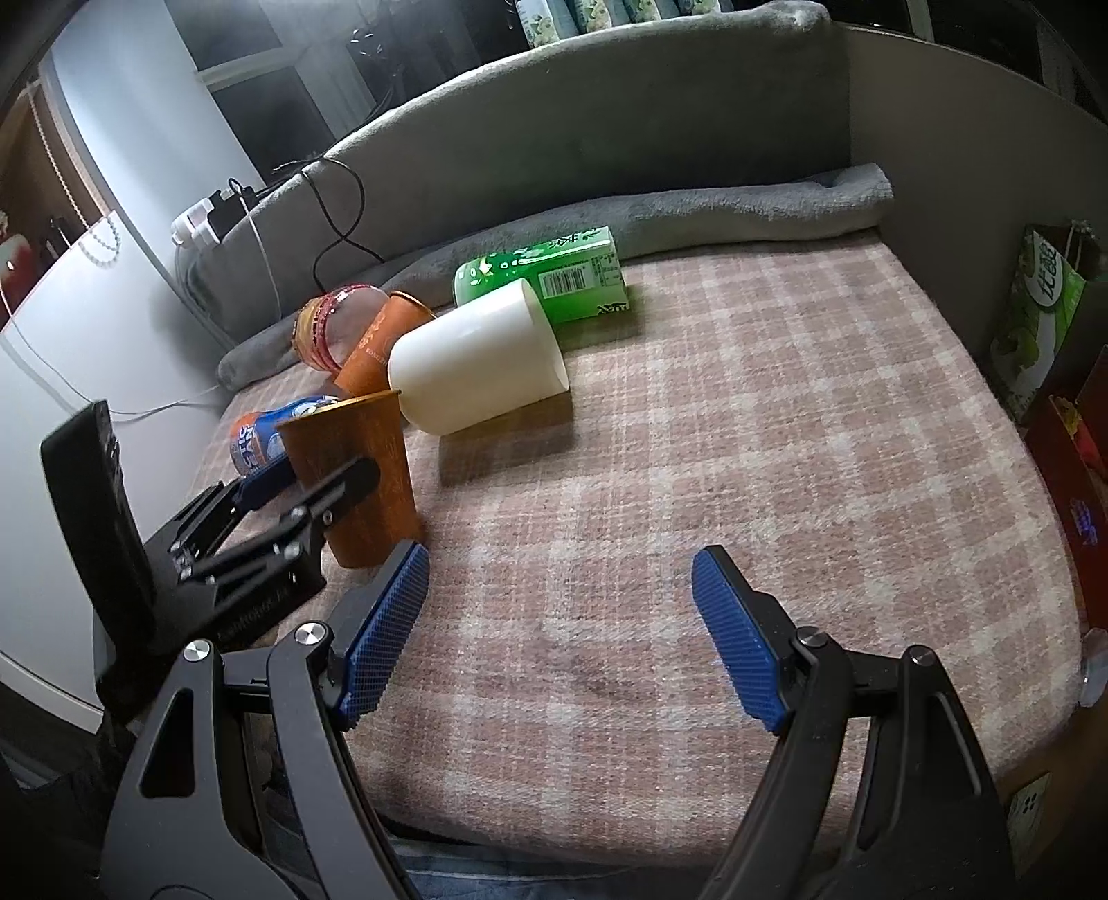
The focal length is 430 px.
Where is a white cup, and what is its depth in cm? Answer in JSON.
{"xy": [490, 357], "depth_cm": 22.3}
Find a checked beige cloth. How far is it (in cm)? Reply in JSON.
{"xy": [782, 404], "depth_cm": 20.5}
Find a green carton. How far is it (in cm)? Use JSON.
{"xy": [575, 276], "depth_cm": 26.4}
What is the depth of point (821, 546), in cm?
15.4
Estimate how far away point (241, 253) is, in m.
0.393
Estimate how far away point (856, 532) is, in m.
0.151
